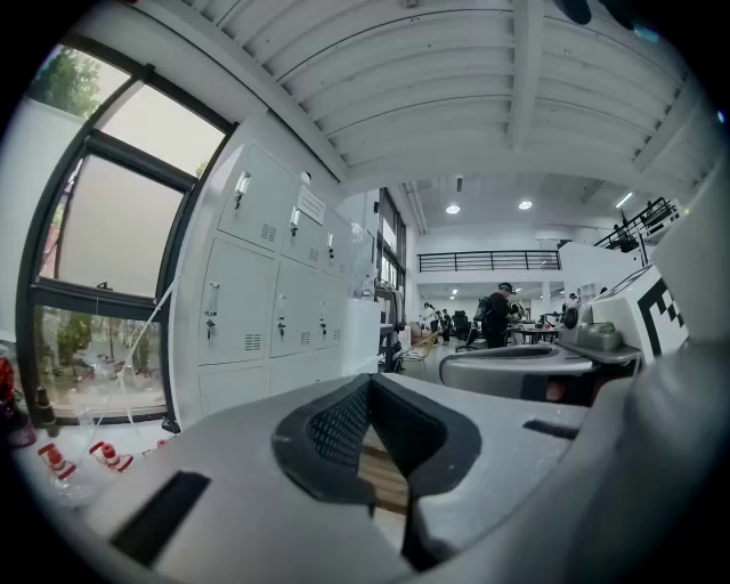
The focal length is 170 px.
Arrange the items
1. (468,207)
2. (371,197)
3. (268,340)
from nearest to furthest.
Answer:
(268,340) → (371,197) → (468,207)

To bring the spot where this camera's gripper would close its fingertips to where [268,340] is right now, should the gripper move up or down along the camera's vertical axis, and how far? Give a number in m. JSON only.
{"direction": "down", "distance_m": 0.156}

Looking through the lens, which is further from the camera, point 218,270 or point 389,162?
point 389,162

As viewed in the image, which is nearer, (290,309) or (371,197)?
(290,309)

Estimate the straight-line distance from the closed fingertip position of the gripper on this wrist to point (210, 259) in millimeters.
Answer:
635

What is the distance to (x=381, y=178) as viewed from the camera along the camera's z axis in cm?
169.4

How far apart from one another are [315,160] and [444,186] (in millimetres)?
4604

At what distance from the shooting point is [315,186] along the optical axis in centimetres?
155.3

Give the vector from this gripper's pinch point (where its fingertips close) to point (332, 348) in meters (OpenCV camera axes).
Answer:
(-0.225, 0.320, 0.954)

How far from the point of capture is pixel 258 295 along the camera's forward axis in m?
0.617

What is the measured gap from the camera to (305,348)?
84.4cm

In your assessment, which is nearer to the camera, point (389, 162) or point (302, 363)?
point (302, 363)

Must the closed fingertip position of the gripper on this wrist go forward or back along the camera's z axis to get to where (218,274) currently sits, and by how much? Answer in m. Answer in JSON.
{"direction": "forward", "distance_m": 0.363}

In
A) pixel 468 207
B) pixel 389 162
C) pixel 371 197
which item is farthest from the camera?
pixel 468 207

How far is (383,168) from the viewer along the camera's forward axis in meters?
1.668

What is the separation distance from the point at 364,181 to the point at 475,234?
578.5 cm

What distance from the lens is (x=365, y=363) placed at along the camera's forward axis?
133.7 centimetres

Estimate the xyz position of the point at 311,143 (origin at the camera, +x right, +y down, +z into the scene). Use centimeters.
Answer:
(-52.7, -143.4, 133.3)

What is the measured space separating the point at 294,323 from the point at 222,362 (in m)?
0.365

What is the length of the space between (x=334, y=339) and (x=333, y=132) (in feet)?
6.412

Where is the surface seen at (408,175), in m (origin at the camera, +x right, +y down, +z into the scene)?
(0.446, -1.211, 1.583)

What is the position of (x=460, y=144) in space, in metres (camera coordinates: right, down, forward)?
(0.928, -1.448, 1.273)

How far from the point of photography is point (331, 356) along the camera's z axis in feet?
3.447

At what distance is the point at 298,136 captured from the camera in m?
1.259

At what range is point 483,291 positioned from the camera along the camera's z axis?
5.566 meters

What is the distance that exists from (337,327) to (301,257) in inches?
20.46

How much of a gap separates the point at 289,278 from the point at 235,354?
394 millimetres
